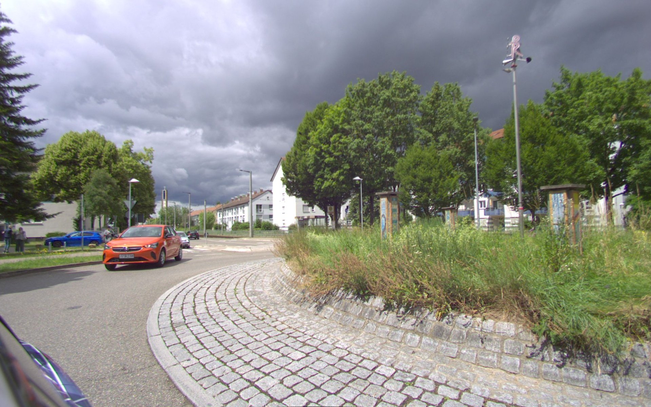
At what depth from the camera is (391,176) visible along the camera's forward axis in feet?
99.2

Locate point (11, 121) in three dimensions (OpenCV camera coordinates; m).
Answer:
(-18.59, -4.75, 20.36)

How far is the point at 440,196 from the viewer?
22.3 meters

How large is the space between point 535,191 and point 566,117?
38.8 feet

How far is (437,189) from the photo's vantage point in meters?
22.5

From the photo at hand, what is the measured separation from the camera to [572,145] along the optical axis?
19402mm

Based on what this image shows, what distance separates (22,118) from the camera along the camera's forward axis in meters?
20.1

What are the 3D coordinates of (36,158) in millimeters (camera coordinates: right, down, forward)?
(-17390, -2622, 20713)

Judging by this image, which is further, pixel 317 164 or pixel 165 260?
pixel 317 164

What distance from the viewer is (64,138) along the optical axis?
4094 centimetres

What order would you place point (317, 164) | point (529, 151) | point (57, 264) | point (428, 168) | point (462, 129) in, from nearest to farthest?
point (57, 264) → point (529, 151) → point (428, 168) → point (462, 129) → point (317, 164)

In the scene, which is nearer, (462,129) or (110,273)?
(110,273)

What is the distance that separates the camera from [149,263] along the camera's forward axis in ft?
38.0

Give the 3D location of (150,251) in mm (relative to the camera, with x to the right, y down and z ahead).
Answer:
(-5570, 1572, 11085)

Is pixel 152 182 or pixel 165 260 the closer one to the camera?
pixel 165 260

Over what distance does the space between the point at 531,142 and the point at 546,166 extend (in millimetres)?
1607

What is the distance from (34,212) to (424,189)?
23518mm

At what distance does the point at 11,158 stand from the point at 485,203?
55187mm

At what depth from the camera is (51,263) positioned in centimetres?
1113

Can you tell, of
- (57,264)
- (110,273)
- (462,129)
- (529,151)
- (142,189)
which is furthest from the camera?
(142,189)

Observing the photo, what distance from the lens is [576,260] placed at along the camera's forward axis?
12.6 feet

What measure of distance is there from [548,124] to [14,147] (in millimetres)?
31167

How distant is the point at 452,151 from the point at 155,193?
2674 inches
